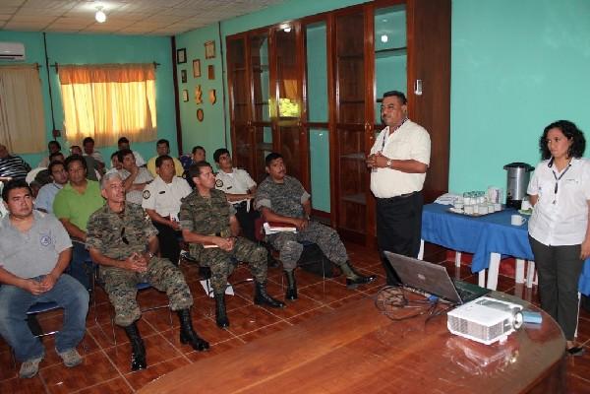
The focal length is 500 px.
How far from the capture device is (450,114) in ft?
15.5

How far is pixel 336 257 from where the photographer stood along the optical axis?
4301 millimetres

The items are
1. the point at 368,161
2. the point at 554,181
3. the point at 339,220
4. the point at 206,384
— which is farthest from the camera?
the point at 339,220

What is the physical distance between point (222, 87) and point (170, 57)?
69.0 inches

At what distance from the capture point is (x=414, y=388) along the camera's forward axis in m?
1.60

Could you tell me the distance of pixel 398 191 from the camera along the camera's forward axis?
3.58m

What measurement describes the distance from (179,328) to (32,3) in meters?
4.42

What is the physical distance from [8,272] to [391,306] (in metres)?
2.38

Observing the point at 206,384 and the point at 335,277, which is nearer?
the point at 206,384

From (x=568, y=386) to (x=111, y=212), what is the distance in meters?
2.96

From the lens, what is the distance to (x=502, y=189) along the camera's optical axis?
4434 mm

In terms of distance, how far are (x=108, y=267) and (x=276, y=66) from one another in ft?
11.6

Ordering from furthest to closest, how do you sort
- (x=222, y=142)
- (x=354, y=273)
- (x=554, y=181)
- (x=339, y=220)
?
1. (x=222, y=142)
2. (x=339, y=220)
3. (x=354, y=273)
4. (x=554, y=181)

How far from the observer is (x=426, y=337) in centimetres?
192

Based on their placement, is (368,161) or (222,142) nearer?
(368,161)

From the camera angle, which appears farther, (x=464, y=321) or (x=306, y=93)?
(x=306, y=93)

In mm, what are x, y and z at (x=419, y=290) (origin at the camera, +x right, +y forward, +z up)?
(577, 2324, -431)

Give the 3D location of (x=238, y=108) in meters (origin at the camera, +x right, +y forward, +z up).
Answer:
(-0.80, 7.05, 1.24)

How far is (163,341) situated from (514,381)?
2532mm

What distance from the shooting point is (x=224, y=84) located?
785 cm

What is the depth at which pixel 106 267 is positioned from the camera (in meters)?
3.39

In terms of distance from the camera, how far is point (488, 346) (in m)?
1.82

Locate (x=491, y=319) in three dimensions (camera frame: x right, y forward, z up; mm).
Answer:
(716, 1829, -447)
